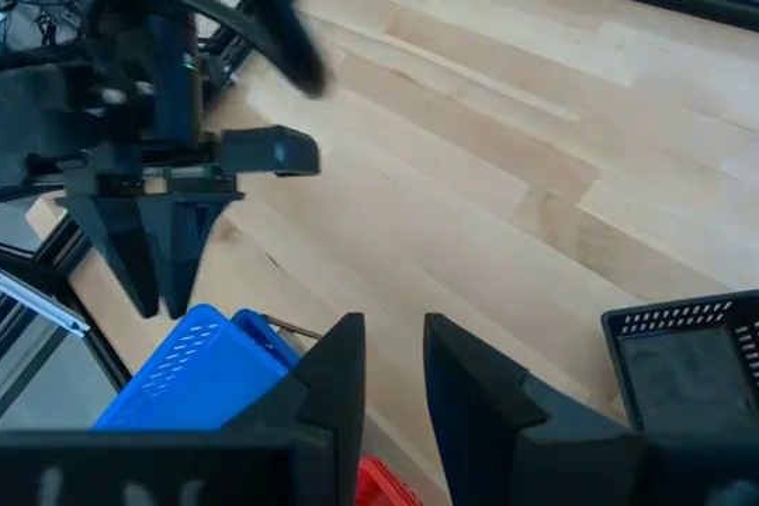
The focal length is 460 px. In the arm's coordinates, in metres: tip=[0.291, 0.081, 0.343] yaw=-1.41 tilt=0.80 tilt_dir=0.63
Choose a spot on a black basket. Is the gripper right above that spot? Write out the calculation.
Black basket: at (703, 353)
Where the gripper would land: (531, 391)
Offset right in the picture ~ 0.139 m
Offset up in the picture ~ 0.028 m
Picture right, in the arm's axes = (cos(yaw), sin(yaw)) = (cos(-1.41), sin(-1.41)) = (0.160, -0.987)
Picture up, in the arm's axes = (-sin(yaw), cos(yaw)) = (0.987, 0.160)
Move = offset right * picture right + offset up * picture up = 0.139 * (0.160, -0.987) + 0.028 * (0.987, 0.160) = (0.050, -0.133) m
Target = tip + move = (0.291, 0.081) + (0.050, -0.133) = (0.341, -0.052) m
Distance to move = sqrt(0.050**2 + (-0.133)**2) = 0.142 m
Lined up (within 0.02 m)? 0.142 >= 0.02, so no
